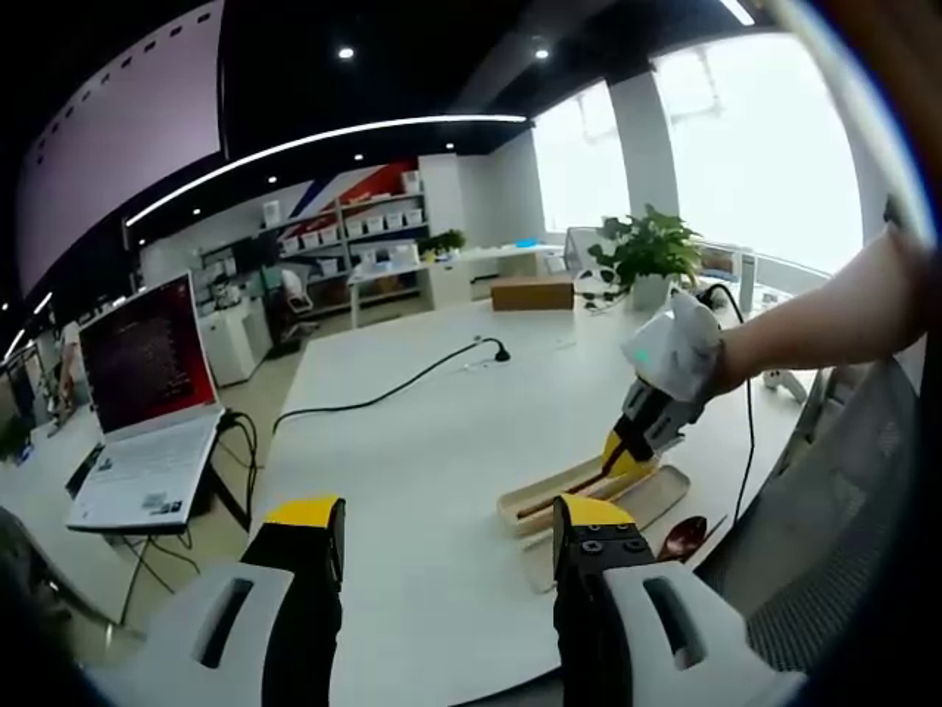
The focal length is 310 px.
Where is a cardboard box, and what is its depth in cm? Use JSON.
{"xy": [511, 293], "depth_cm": 110.1}
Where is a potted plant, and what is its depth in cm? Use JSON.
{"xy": [652, 251], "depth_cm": 87.2}
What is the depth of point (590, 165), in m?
3.080
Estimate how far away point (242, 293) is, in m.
3.574
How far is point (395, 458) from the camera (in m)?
0.459
